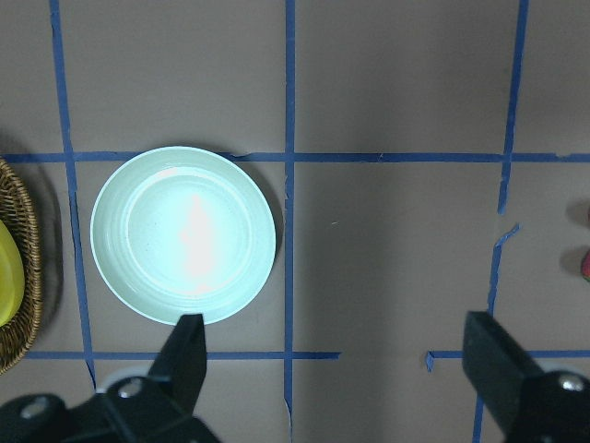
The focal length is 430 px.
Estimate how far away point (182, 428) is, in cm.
7.9
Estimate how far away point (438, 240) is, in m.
0.486
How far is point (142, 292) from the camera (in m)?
0.479
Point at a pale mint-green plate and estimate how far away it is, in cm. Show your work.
Pixel: (182, 237)
Opposite edges: (90, 235), (275, 235)
Span in pixels = 275 - 90 = 185 px
Real span ~ 19.5 cm
Depth = focal length * real span / span in pixels = 430 * 19.5 / 185 = 45.3 cm
